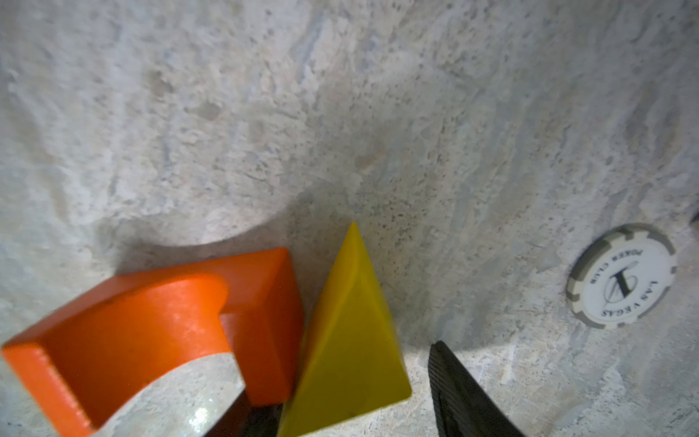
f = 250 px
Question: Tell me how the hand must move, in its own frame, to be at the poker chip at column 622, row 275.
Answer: right by 10.2 centimeters / up by 2.7 centimeters / forward by 1.2 centimeters

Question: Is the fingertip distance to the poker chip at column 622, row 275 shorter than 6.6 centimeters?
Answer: no

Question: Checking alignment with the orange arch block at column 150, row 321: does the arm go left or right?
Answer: left

